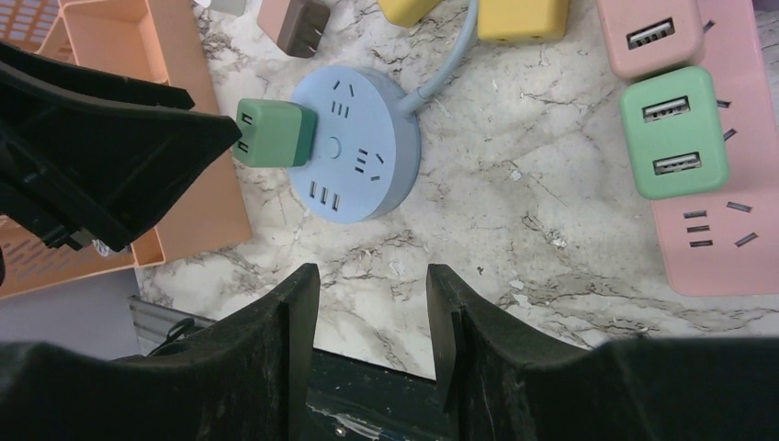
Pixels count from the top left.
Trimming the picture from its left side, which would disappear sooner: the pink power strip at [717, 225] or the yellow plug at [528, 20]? the yellow plug
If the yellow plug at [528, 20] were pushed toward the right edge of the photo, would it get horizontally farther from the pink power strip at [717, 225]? no
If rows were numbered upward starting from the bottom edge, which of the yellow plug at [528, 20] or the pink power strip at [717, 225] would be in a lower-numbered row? the pink power strip
